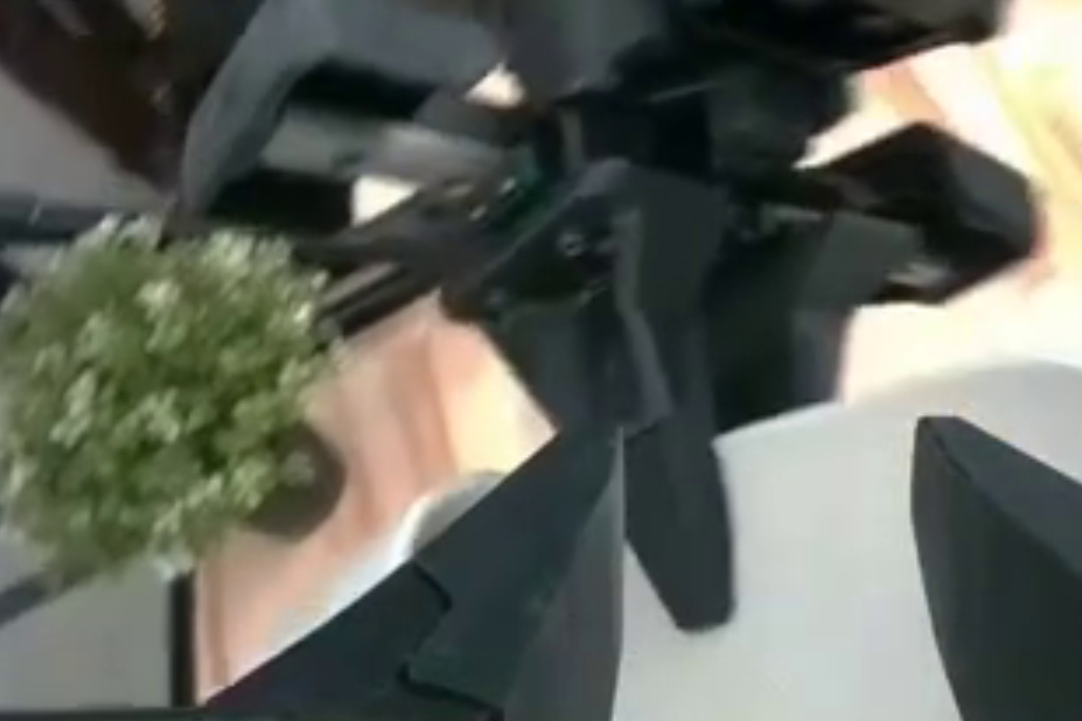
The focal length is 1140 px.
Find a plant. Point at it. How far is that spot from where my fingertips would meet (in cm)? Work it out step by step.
Where the fingertips would meet: at (797, 457), depth ≈ 10.9 cm
Plant: at (152, 355), depth ≈ 54.1 cm
Ahead = object depth − fingertip depth = 54.1 − 10.9 = 43.2 cm
Right of the fingertips ≈ -26.5 cm
Down from the fingertips ≈ 2.5 cm
Distance = √(ahead² + right² + down²) = √(43.2² + (-26.5)² + 2.5²) = 50.7 cm
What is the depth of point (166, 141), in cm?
188.8
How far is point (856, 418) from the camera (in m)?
0.188
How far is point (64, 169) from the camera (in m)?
2.610
